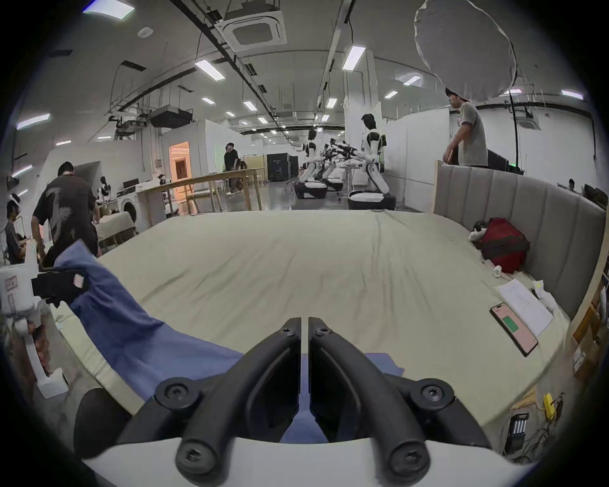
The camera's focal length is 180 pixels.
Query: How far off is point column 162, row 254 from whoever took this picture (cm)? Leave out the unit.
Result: 57.1
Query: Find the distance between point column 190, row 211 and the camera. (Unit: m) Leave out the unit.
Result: 2.833
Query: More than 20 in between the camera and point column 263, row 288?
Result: No.
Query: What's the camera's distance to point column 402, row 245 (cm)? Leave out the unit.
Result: 59.0
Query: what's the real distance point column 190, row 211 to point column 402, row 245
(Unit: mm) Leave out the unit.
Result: 3368
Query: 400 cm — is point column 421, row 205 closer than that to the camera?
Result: Yes.
